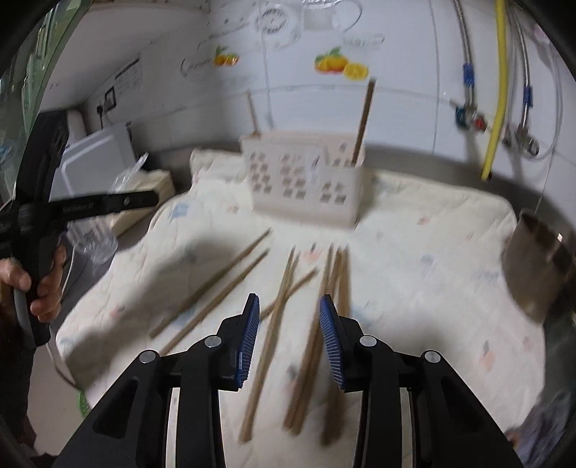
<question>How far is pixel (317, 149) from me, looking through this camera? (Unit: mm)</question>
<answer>278 millimeters</answer>
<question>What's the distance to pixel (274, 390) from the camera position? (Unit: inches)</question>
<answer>6.5 inches</answer>
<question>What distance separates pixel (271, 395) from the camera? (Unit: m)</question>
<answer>0.163 meters</answer>
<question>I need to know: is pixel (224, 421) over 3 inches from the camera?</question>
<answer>yes</answer>
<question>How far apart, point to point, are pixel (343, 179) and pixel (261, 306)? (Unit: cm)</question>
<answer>20.0 centimeters</answer>
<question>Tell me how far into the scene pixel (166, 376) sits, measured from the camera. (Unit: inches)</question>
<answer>2.4 inches</answer>
